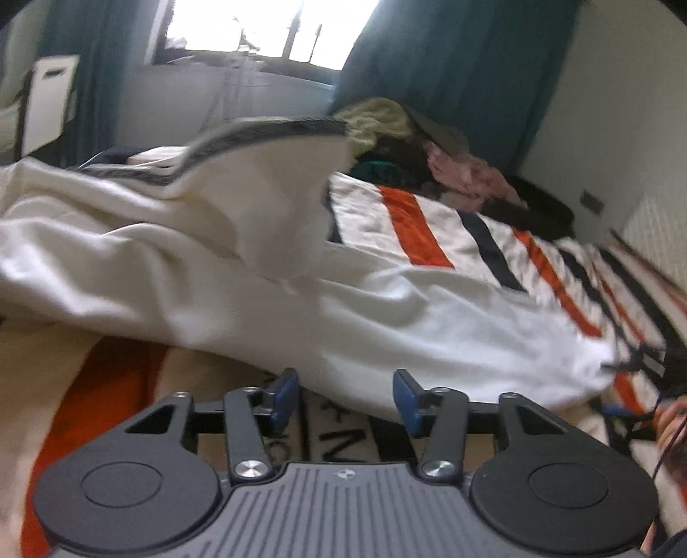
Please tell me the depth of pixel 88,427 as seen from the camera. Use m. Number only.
0.157
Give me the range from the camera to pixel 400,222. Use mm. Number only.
635
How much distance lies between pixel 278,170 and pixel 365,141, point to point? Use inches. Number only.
48.3
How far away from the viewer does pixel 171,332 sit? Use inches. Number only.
8.8
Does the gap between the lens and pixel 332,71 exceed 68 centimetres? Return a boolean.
True
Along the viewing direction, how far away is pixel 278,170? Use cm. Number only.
24.7
